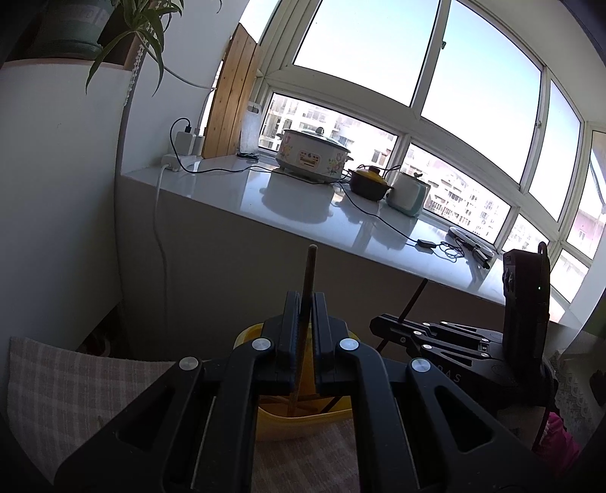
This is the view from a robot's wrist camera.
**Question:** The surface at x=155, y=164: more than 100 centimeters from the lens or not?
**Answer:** No

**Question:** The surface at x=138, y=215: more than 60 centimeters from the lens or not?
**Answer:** No

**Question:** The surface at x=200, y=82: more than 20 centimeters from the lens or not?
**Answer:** Yes

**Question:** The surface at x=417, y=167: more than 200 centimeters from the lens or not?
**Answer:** No

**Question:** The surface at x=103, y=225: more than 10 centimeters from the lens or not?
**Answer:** Yes

